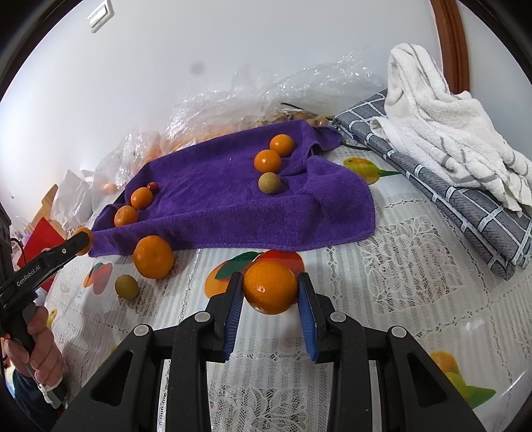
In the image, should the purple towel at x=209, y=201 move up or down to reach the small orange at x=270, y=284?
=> down
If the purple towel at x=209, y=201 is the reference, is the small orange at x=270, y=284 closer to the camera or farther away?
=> closer
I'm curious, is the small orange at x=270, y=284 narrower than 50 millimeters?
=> yep
